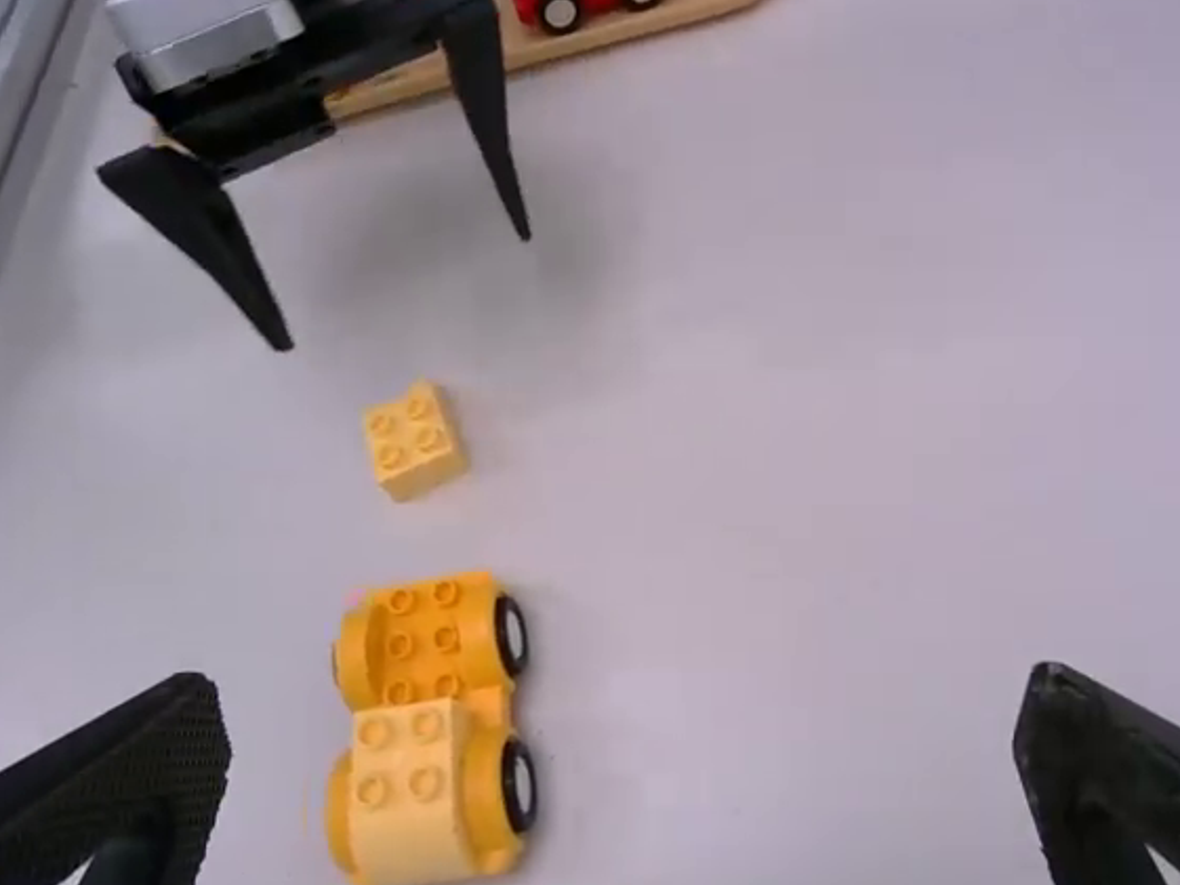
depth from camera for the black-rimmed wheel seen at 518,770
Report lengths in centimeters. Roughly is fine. The black-rimmed wheel seen at 518,770 sits about 26 centimeters away.
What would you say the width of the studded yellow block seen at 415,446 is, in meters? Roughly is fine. Somewhere near 0.03 meters.
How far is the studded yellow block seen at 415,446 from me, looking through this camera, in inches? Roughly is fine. It's about 13 inches away.
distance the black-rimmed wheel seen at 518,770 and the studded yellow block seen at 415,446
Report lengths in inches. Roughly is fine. 5 inches
